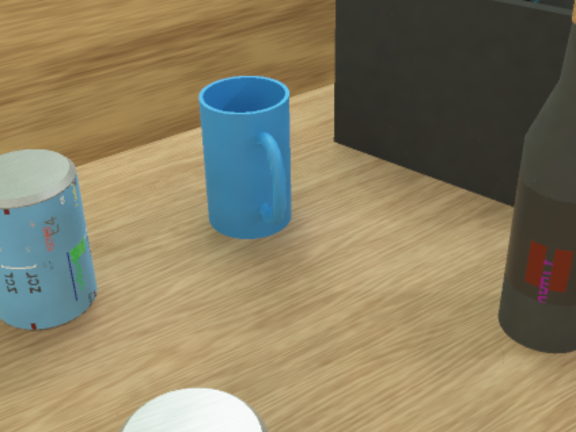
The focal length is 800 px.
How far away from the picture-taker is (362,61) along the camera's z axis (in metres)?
0.71

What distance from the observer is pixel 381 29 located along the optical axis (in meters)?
0.69

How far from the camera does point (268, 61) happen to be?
3.333 ft

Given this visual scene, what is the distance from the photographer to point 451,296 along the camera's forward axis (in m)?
0.58

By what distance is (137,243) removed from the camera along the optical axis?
25.35 inches

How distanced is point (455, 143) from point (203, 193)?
0.730 ft

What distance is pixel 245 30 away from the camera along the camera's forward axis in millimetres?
973

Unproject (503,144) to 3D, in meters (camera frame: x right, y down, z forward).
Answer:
(0.174, -0.058, 0.659)

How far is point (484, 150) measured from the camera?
0.67 meters

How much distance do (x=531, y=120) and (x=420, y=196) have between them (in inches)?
4.51

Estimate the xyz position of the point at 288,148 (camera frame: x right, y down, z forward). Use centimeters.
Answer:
(0.1, -5.3, 63.0)

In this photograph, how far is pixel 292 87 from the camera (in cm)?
105.9

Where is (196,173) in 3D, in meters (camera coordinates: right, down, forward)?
(-0.085, -0.040, 0.737)

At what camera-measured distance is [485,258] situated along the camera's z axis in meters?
0.62
